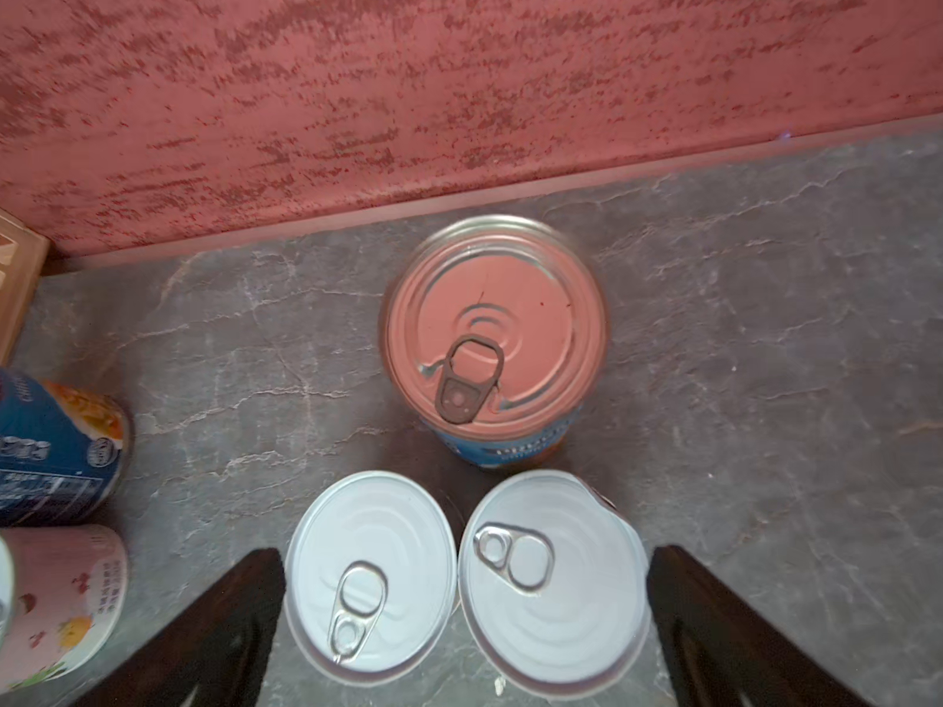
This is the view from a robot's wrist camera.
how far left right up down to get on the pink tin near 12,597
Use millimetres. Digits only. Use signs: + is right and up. -209, -92
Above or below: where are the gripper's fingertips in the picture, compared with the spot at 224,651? Above.
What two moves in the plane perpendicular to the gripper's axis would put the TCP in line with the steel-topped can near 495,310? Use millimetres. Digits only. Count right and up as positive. 13, 31
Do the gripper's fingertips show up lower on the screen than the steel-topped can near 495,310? Yes.
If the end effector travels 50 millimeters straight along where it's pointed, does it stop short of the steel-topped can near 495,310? Yes.
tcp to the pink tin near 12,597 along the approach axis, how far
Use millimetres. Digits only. 52
